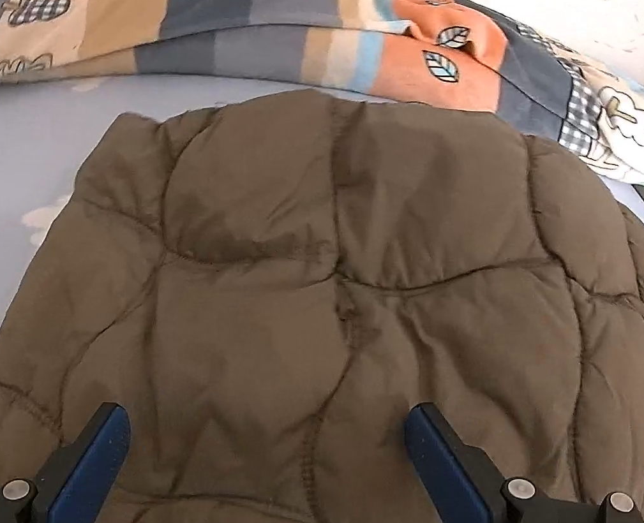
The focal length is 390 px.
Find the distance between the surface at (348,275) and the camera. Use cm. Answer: 15.1cm
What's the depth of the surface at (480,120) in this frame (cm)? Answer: 16.9cm
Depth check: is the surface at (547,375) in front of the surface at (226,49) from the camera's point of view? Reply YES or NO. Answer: YES
